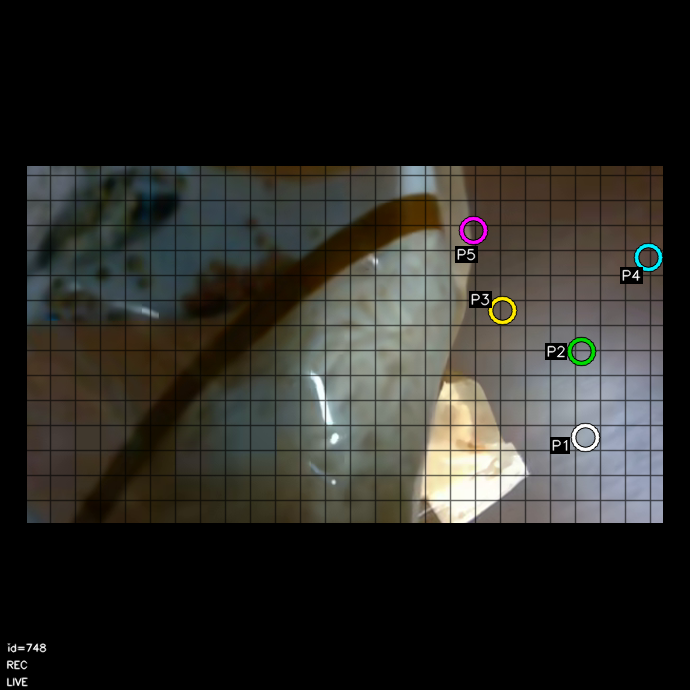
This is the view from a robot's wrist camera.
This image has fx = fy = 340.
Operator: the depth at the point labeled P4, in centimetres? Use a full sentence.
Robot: From the lens, the point labeled P4 is about 18.5 centimetres away.
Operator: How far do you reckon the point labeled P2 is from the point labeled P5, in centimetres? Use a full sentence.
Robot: distance from the point labeled P2 to the point labeled P5 is roughly 9.6 centimetres
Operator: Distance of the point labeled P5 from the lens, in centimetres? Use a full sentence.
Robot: The point labeled P5 sits 19.5 centimetres from the camera.
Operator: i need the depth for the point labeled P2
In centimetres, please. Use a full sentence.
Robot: From the lens, the point labeled P2 is about 20.2 centimetres away.
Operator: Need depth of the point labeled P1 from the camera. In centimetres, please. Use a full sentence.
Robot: Judging by eye, the point labeled P1 is 21.4 centimetres from the camera.
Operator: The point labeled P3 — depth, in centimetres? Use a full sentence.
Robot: Looking through the camera, the point labeled P3 is about 20.3 centimetres away.
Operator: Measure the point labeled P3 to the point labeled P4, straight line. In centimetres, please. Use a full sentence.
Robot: The point labeled P3 and the point labeled P4 sit about 7.8 centimetres from each other.
